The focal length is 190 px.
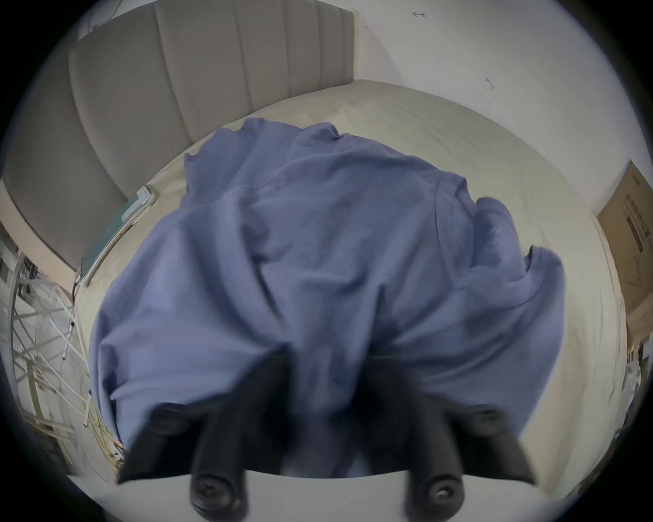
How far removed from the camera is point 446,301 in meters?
0.133

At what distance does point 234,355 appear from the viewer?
113 mm

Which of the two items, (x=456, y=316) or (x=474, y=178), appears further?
(x=474, y=178)

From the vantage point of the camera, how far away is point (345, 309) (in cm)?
13.3

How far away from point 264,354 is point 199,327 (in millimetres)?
57

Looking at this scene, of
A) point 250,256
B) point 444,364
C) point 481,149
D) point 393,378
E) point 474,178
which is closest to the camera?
point 393,378

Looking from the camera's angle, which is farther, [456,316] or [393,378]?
[456,316]

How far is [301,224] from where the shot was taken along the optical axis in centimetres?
16.7

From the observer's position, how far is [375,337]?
13.0cm

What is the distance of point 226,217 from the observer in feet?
0.543

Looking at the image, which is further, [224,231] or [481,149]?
[481,149]

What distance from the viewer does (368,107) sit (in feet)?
1.006

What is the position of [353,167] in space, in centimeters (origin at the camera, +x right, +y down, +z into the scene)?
(3.0, -10.7, 20.2)

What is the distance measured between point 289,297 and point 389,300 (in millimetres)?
72

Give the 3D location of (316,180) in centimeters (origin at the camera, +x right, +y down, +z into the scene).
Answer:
(-1.2, -8.7, 19.5)

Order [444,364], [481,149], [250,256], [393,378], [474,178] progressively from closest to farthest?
1. [393,378]
2. [444,364]
3. [250,256]
4. [474,178]
5. [481,149]

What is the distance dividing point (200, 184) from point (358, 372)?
0.918 ft

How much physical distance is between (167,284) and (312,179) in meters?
0.177

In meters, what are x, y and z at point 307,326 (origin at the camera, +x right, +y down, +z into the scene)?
(-0.013, 0.043, 0.123)

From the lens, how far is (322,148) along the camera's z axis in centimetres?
23.1

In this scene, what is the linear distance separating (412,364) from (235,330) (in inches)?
5.16

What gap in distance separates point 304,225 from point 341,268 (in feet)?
0.175

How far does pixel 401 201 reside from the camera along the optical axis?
0.588ft
